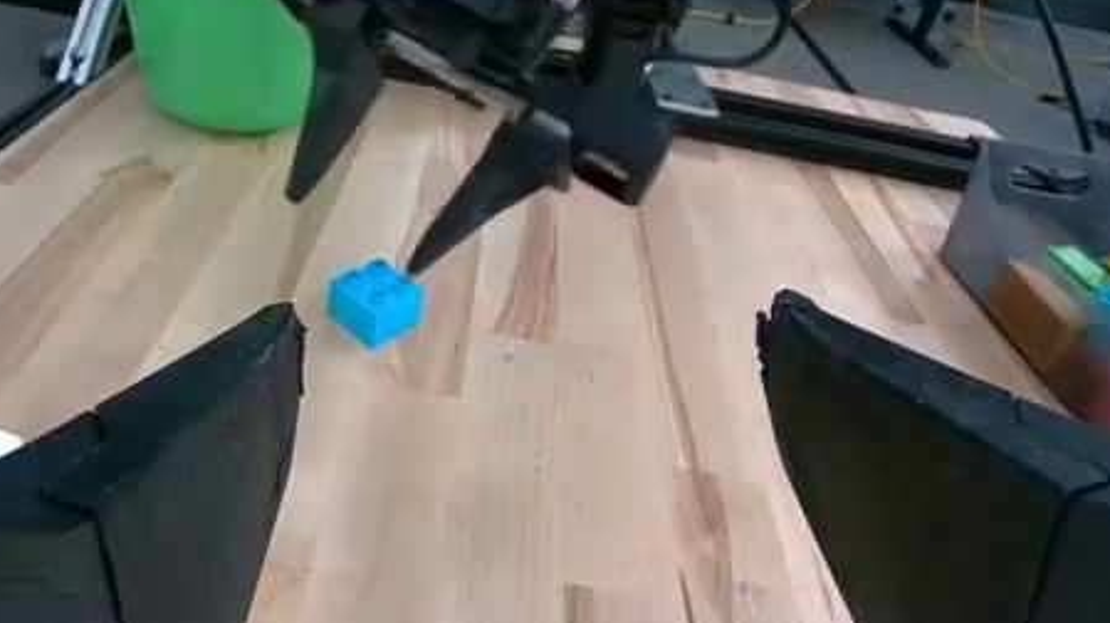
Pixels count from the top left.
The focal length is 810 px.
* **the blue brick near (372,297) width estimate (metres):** 0.040
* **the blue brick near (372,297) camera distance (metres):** 0.364
